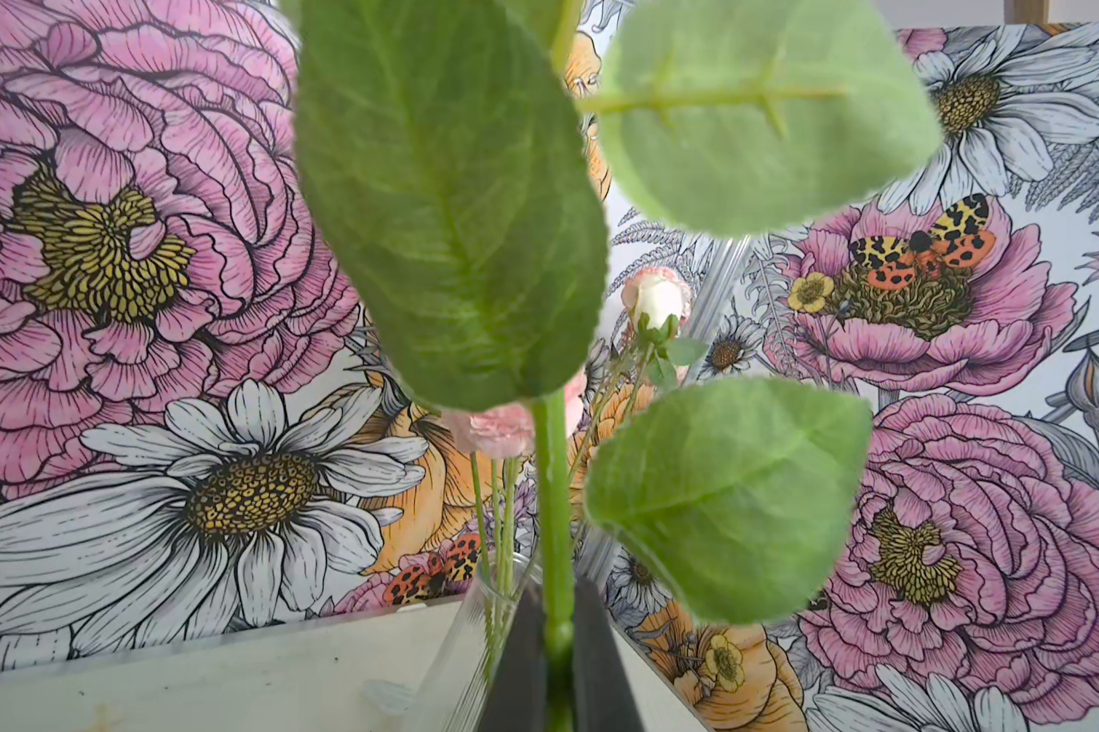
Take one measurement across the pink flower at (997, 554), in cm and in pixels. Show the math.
True size ≈ 27.1 cm
Opposite edges: (950, 678), (1042, 438)
Size in pixels = √((1042 − 950)² + (678 − 438)²) = 257 px
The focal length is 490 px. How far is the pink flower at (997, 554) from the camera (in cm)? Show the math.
Distance from the camera = focal length × true size / size in pixels = 490 × 27.1 / 257 = 51.7 cm
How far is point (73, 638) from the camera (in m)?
0.398
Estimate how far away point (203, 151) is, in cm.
35.6
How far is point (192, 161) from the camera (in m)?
0.354
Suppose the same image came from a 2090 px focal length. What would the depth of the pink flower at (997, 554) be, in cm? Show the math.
Distance from the camera = focal length × true size / size in pixels = 2090 × 27.1 / 257 = 220.4 cm
